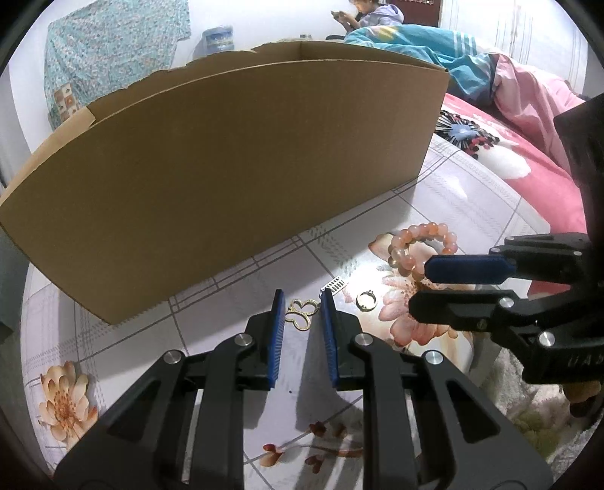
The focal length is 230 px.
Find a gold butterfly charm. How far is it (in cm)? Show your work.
Pixel: (292, 312)
Edge pixels: (294, 326), (308, 299)
Apparent size = sqrt((308 - 294)**2 + (326 - 299)**2) = 30 px
Actual size ~ 1.8 cm
Distance from the camera = focal length * actual size / apparent size = 230 * 1.8 / 30 = 13.8 cm
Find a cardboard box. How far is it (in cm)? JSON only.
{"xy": [189, 170], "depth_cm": 8.2}
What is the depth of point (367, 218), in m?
0.176
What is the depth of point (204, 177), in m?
0.088
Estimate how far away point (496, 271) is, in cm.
9.2
